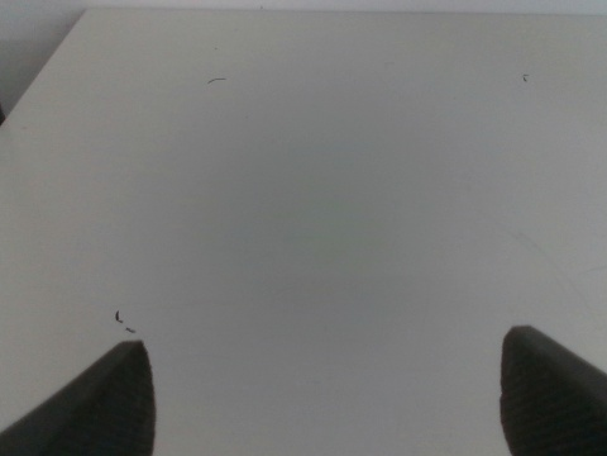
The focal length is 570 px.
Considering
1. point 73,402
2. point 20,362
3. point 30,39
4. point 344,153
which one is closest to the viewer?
point 73,402

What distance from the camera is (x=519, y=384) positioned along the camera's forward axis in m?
0.108

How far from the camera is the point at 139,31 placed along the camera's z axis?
0.552 meters

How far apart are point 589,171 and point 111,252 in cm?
30.2

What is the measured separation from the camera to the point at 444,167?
377 millimetres

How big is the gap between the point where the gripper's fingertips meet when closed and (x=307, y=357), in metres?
0.148

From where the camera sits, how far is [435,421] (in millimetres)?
238

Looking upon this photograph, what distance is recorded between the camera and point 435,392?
0.249 meters

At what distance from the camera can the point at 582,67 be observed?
0.488 meters

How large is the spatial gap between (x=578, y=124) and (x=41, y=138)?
0.385 metres

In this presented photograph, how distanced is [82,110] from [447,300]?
306 mm

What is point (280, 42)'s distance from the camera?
1.747 ft

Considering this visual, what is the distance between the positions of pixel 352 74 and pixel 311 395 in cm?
31.2

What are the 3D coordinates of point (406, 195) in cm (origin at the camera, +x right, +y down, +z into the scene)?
(6.4, -2.0, 35.5)

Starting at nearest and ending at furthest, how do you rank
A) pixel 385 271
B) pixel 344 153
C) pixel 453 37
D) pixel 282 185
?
pixel 385 271
pixel 282 185
pixel 344 153
pixel 453 37

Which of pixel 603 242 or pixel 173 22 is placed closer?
pixel 603 242

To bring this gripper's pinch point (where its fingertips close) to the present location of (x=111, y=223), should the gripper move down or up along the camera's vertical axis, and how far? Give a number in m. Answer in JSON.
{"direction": "up", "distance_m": 0.032}

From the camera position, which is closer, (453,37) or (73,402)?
(73,402)

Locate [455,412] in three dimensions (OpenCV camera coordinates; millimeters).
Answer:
(65, 78, 241)

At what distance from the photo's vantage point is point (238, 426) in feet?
0.779

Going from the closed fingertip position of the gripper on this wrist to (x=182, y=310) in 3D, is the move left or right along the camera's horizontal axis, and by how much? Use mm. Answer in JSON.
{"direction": "left", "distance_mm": 67}

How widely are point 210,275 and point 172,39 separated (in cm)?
31.6

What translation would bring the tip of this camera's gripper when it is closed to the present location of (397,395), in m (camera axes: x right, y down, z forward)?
(0.034, 0.044, 0.129)

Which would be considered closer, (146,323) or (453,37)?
(146,323)

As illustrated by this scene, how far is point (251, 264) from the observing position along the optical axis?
310 mm

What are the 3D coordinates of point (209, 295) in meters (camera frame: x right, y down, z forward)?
(-0.048, 0.035, 0.293)

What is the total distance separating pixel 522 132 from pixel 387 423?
10.23 inches
